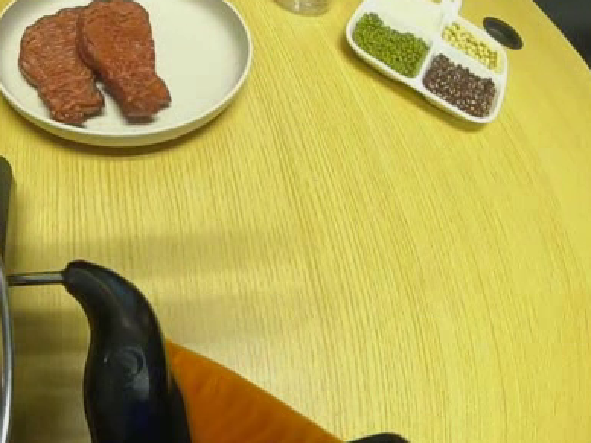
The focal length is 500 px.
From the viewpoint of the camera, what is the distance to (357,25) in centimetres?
43.2

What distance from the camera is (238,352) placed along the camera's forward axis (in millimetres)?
283

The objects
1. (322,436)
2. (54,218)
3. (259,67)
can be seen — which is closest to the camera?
(322,436)

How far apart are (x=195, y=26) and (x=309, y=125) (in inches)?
5.51

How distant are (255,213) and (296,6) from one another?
24.8 cm

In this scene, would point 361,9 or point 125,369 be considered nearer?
point 125,369

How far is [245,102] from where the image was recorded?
1.213 ft

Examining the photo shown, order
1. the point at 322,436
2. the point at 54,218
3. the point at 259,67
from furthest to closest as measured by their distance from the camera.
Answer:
the point at 259,67
the point at 54,218
the point at 322,436

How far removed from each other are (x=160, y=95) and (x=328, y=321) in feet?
0.69

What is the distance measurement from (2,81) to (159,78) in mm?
118

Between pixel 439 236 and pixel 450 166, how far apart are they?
71mm

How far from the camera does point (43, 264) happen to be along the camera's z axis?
0.27 meters

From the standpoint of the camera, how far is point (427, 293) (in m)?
0.33

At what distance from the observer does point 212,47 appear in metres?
0.38

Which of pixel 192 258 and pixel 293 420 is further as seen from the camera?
pixel 192 258

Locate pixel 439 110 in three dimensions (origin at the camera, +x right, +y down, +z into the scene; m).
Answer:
(0.137, -0.100, 0.421)

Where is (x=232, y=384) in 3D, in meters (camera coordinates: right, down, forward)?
(-0.012, 0.048, 0.122)

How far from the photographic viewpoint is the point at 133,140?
0.30m

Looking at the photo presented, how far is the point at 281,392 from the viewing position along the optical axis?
0.916ft

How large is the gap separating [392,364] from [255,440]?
0.742 feet

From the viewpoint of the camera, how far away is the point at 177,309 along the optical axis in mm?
284

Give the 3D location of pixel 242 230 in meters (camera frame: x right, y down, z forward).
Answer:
(-0.034, 0.006, 0.320)

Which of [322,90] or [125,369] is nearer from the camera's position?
[125,369]
